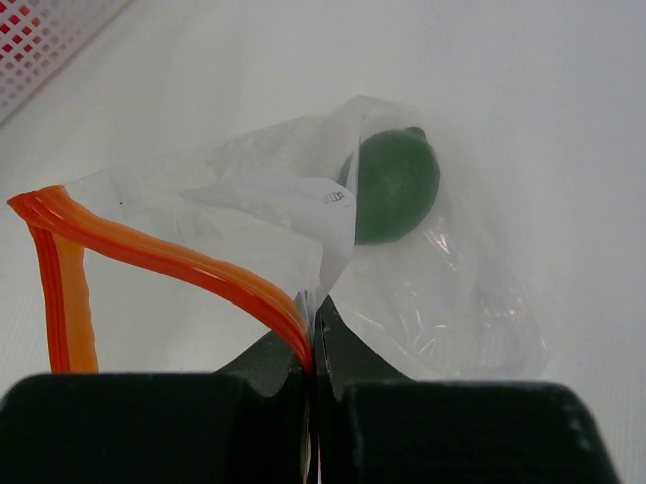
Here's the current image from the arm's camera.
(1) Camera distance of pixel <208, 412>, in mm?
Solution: 31 millimeters
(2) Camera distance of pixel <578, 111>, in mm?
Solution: 314 millimeters
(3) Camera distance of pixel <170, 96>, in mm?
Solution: 361 millimeters
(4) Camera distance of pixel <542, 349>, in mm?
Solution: 277 millimeters
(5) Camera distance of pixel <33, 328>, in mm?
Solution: 324 millimeters
